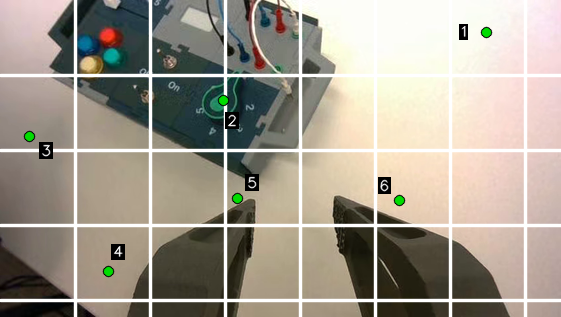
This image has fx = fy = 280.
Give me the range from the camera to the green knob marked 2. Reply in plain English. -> The distance between the camera and the green knob marked 2 comes out to 320mm.
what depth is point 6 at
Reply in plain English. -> The camera is separated from point 6 by 376mm.
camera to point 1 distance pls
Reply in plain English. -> Looking through the camera, point 1 is about 420mm away.
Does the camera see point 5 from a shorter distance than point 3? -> Yes.
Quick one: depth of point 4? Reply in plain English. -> In this image, the depth of point 4 is roughly 396mm.
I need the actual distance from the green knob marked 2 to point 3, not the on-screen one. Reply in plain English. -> A straight line from the green knob marked 2 to point 3 would be 379mm long.
